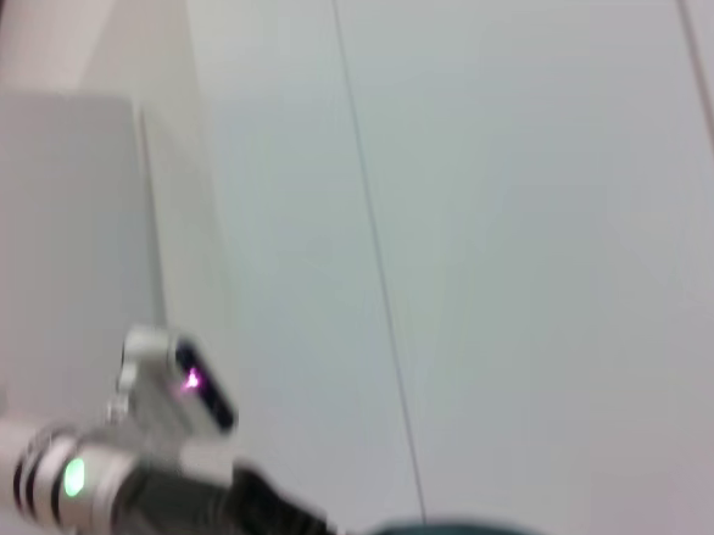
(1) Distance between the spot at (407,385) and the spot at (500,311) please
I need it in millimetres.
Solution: Approximately 155mm
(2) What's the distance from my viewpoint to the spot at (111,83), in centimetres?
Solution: Approximately 161cm
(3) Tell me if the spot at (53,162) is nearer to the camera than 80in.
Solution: Yes
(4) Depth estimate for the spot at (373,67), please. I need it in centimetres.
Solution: Approximately 73cm
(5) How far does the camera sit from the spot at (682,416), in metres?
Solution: Approximately 0.47m
